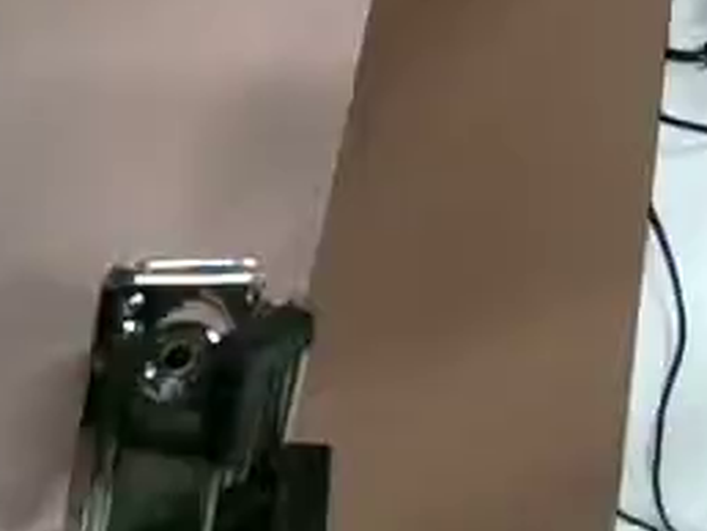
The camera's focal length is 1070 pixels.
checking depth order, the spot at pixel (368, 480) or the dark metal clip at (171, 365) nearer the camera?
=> The dark metal clip at (171, 365).
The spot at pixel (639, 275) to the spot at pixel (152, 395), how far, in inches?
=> 20.9 in.
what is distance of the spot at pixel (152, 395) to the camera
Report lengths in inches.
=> 5.3 in.
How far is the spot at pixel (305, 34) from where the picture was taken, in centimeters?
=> 14.1 cm.
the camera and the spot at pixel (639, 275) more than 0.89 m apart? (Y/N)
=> N.
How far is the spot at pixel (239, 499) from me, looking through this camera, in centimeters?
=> 13.5 cm.
